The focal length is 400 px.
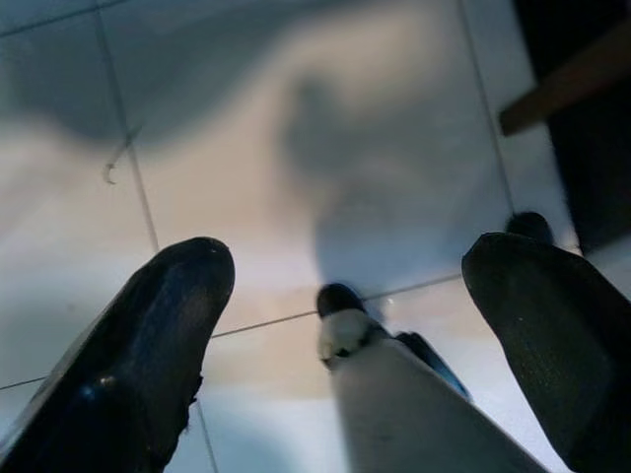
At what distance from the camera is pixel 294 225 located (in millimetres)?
636

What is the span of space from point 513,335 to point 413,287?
56.7cm

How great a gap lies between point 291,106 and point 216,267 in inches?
23.56

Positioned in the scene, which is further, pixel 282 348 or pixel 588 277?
pixel 282 348

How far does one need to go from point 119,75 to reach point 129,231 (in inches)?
10.19

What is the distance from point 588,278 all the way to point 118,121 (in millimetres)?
723

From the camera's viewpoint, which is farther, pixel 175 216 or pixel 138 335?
pixel 175 216

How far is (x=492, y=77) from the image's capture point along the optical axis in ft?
2.068

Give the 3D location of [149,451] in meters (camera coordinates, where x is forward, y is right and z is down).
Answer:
(0.065, -0.028, 0.036)

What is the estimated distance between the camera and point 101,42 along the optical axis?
65.9 cm

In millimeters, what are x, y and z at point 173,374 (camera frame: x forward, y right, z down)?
(71, -26, 25)

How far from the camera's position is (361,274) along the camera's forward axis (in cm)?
63.4

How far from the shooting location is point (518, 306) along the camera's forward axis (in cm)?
8.3

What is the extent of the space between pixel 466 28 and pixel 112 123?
593 mm

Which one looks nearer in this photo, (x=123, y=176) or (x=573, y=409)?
(x=573, y=409)

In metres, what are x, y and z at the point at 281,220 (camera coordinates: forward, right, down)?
(0.637, -0.062, -0.024)

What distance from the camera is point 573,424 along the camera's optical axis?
6.9cm

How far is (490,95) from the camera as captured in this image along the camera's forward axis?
630mm

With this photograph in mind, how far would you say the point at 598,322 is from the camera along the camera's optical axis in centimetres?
6.4

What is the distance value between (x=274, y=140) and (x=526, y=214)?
16.38 inches

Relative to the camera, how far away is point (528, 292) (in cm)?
7.9
